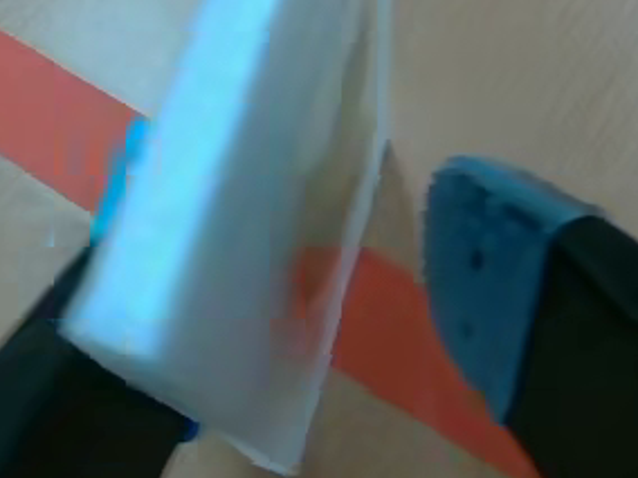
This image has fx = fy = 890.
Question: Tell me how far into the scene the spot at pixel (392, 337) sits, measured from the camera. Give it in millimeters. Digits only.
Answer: 142

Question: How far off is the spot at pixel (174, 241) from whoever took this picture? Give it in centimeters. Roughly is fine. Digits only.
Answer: 7

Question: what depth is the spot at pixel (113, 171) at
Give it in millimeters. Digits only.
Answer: 150

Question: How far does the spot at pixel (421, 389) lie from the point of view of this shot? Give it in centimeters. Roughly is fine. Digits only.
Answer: 14

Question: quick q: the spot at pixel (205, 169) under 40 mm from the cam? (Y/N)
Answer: N

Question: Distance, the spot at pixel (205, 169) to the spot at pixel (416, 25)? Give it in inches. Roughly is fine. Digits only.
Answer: 4

